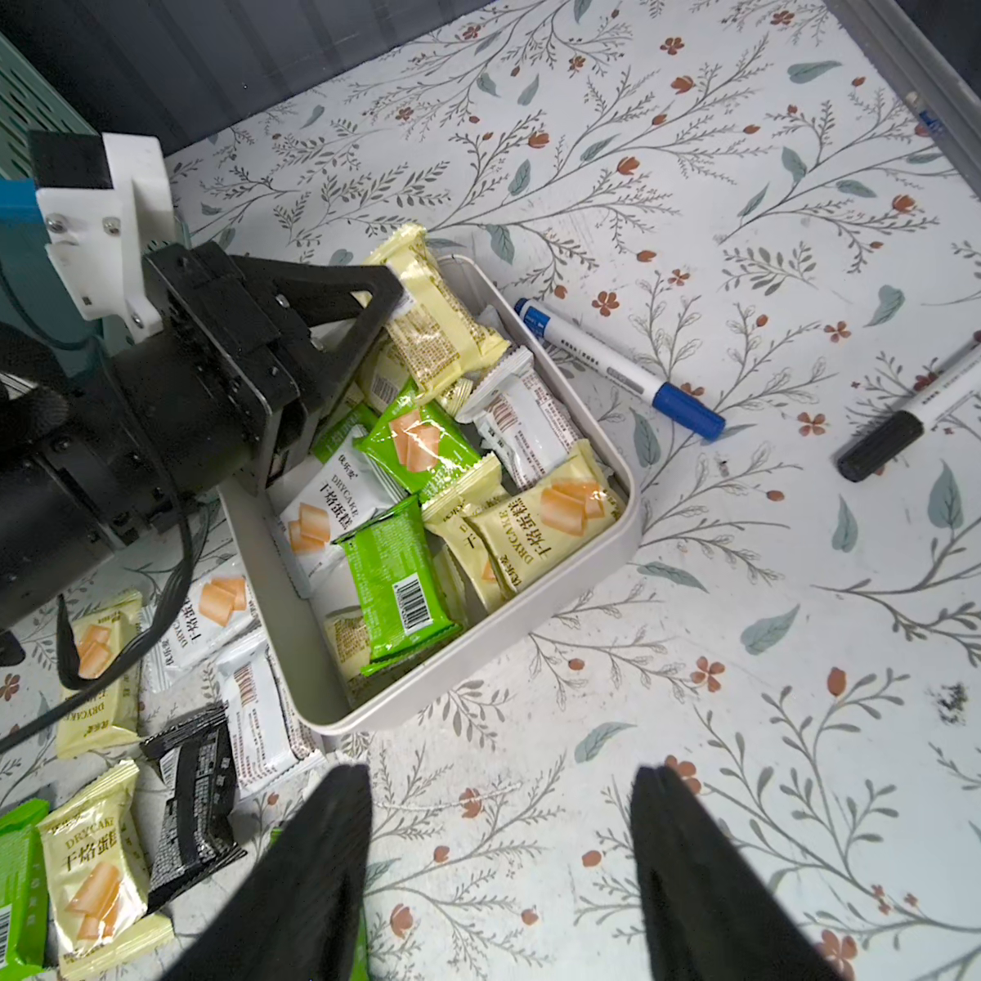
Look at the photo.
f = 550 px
<question>Tell me: does a rightward step of the gripper take it toward the storage box near 445,666?</question>
<answer>No.</answer>
<question>The blue marker near 621,365 doesn't move. Which way, right or left, does the storage box near 445,666 need to travel in the image to reach it?</question>
<answer>right</answer>
<question>in this photo, which way does the black marker near 960,390 have to slide to end up at the storage box near 445,666: right or left?</question>
<answer>left</answer>
<question>If someone slid the storage box near 445,666 over to the blue marker near 621,365, would it travel up or down in the frame?</question>
<answer>up</answer>
<question>To bring the storage box near 445,666 over to the black marker near 960,390, does the robot need to move it down or up in the image?</question>
<answer>up</answer>
<question>Moving forward 0.3 meters, would the gripper's fingertips stop short of the storage box near 445,666?</question>
<answer>No.</answer>
